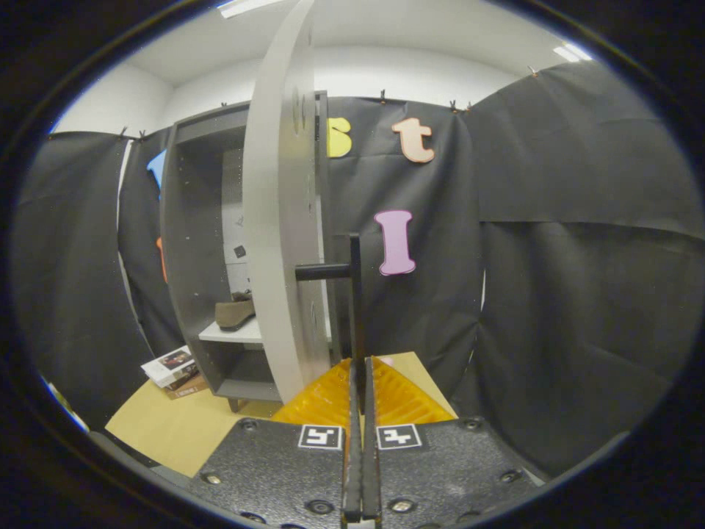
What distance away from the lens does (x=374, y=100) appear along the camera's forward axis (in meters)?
0.866

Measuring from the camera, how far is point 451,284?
994mm

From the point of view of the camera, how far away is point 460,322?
1012 millimetres

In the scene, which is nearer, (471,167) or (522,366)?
(522,366)

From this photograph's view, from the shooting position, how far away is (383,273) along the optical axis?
0.999 meters

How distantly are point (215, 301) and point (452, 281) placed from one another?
938 mm

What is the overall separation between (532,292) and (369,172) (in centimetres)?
85.9

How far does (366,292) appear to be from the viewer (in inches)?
40.00

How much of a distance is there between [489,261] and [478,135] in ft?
2.183

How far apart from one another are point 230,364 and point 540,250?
1.161 meters

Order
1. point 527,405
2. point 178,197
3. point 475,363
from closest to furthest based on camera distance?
point 178,197 → point 527,405 → point 475,363

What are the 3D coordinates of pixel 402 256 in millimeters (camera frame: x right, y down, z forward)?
(209, -41, 986)

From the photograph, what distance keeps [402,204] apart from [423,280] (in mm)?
384

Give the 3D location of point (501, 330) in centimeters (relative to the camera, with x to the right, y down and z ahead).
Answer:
(65.0, 33.2, 84.6)

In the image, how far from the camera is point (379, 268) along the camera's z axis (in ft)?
3.274

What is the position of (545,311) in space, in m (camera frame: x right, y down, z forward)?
(0.694, 0.191, 0.622)

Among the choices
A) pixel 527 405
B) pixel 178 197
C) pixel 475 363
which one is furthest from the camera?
pixel 475 363

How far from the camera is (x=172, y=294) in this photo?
44.9 cm

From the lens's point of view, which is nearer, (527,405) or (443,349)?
(527,405)

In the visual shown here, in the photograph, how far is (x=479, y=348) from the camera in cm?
97.5

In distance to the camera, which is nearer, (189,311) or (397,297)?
(189,311)

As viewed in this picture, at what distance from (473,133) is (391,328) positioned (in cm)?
111.9

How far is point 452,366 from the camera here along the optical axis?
105.3 cm
